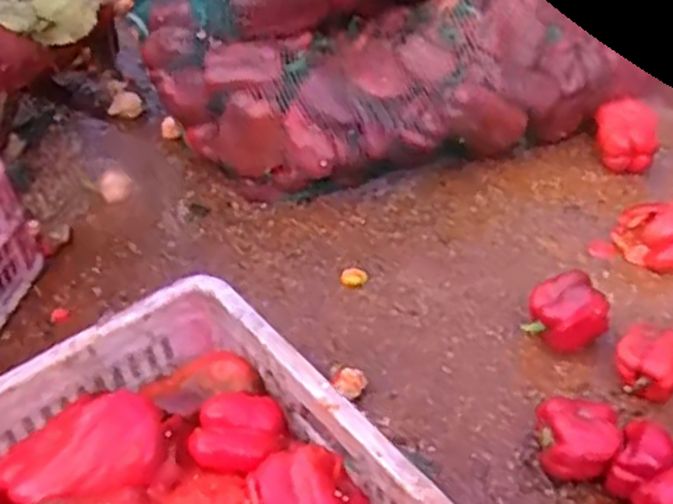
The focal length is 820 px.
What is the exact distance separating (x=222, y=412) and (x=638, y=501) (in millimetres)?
421

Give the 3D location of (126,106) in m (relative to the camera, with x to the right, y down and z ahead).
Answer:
(-0.379, -0.262, 1.470)

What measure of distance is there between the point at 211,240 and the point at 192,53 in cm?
27.4

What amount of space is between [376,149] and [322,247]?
16.3 cm

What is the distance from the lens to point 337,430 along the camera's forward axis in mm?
616

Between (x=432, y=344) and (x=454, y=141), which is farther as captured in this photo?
(x=454, y=141)

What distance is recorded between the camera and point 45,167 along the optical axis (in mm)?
1392

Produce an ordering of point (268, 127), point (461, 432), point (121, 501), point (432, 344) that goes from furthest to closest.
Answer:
point (268, 127) → point (432, 344) → point (461, 432) → point (121, 501)

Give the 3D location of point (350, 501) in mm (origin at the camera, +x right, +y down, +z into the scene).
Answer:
(11, 193, 629)

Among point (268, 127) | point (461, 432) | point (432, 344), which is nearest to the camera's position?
point (461, 432)

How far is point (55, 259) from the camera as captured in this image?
1205 mm

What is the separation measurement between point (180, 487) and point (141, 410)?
0.069 m

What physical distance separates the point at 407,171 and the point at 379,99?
171 mm

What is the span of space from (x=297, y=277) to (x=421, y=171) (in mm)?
302

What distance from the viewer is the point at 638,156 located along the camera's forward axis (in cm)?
121.5

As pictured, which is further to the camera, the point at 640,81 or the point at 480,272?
the point at 640,81

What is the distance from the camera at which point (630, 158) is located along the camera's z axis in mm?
1216

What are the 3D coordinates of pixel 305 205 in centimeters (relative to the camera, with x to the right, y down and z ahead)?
(-4.7, -7.2, 125.7)

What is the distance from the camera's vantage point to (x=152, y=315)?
0.728 m

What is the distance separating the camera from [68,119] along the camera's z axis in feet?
4.856

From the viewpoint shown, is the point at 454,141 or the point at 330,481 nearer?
the point at 330,481

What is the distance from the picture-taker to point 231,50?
1181 mm

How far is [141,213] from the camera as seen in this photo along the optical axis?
1.273 metres
